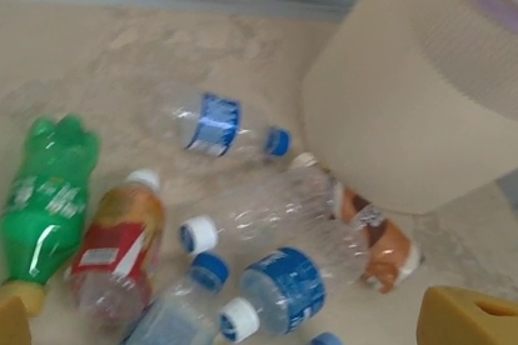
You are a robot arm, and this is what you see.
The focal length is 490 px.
To reach the green bottle, the cap near <238, 315> would have to move horizontally in the image, toward the left.
The vertical direction in the picture that takes the green bottle to the cap near <238, 315> is down.
